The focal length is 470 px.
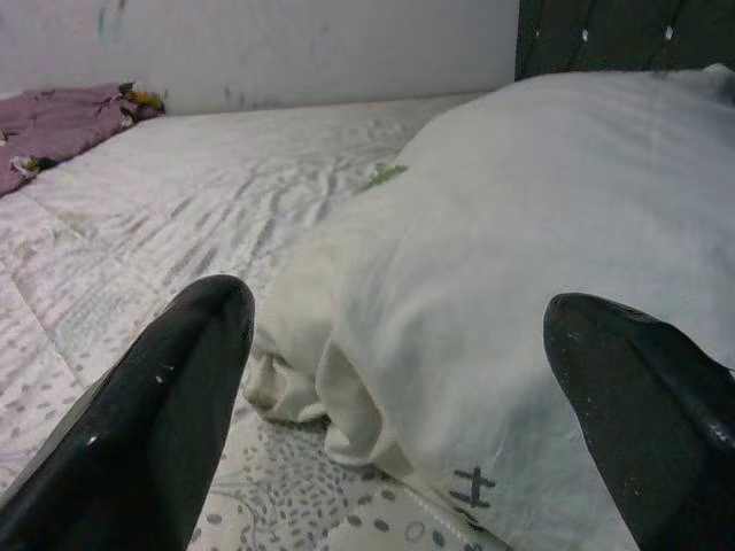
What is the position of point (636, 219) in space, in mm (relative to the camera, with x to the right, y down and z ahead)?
(121, -24, 214)

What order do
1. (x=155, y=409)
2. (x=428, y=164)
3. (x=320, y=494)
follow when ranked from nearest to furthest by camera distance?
(x=155, y=409) < (x=320, y=494) < (x=428, y=164)

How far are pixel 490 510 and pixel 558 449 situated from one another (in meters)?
0.04

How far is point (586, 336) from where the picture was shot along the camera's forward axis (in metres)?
0.09

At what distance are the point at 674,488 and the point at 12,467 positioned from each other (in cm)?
36.8

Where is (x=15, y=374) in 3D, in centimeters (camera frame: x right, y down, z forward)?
(-29.1, 8.3, 37.8)

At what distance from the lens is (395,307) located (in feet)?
0.78

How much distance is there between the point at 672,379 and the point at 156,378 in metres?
0.07

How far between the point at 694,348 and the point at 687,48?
0.75 metres

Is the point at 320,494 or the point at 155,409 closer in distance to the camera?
the point at 155,409

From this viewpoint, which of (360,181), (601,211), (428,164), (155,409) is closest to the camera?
(155,409)

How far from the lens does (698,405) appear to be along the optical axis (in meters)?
0.06

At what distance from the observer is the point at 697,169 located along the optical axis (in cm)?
24.4

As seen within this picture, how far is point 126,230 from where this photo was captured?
0.64 m

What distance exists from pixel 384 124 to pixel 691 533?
1.09 m

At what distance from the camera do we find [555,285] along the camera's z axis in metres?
0.21

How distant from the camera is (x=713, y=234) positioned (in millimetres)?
198

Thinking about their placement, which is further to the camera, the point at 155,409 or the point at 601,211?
the point at 601,211

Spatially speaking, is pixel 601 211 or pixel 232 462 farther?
pixel 232 462

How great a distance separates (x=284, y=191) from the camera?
0.74 m

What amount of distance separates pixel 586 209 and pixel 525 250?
0.04 metres

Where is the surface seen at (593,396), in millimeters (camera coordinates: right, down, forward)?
(41, 23, 86)

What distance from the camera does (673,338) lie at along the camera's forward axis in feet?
0.24
